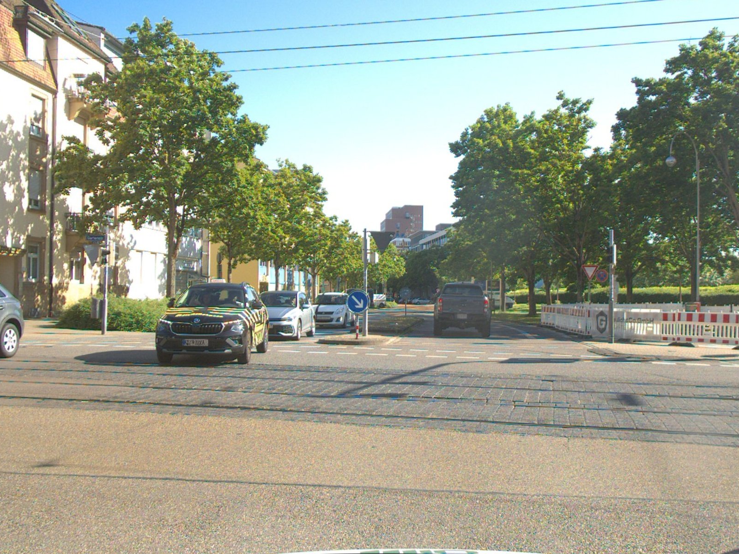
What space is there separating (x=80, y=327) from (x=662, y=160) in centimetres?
2676

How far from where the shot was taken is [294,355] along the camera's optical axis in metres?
16.6

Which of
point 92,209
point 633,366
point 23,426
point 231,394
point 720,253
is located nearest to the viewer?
point 23,426

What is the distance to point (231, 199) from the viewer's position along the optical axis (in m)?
38.4

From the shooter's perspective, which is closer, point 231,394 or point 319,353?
point 231,394

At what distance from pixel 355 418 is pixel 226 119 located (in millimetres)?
28459

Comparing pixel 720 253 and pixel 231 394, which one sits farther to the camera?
pixel 720 253

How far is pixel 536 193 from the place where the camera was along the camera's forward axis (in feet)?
137

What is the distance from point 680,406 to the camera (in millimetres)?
9141

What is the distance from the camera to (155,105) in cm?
3136

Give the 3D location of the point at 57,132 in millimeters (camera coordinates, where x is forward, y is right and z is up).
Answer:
(38399, -15989, 7074)

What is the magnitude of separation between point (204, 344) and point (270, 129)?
1029 inches

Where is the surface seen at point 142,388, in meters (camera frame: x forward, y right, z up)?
(10.53, -3.18, -1.49)

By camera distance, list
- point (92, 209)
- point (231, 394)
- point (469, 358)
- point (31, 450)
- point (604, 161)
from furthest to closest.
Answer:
point (604, 161) → point (92, 209) → point (469, 358) → point (231, 394) → point (31, 450)

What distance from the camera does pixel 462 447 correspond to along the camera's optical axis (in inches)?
263

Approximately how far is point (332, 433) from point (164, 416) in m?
2.01

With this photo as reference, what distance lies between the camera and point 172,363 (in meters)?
14.3

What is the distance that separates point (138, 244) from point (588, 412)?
4341 cm

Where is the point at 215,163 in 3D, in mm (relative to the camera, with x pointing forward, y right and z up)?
(34327, -7066, 4991)

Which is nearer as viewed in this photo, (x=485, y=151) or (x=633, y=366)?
(x=633, y=366)

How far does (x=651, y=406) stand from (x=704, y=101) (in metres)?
24.7

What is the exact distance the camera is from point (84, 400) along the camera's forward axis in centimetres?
938

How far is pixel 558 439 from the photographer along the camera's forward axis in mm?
7028
